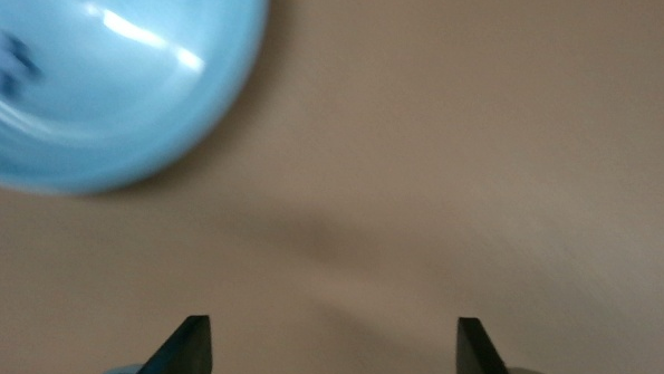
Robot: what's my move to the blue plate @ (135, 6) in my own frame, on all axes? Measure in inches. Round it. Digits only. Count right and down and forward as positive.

-4, -6, 2

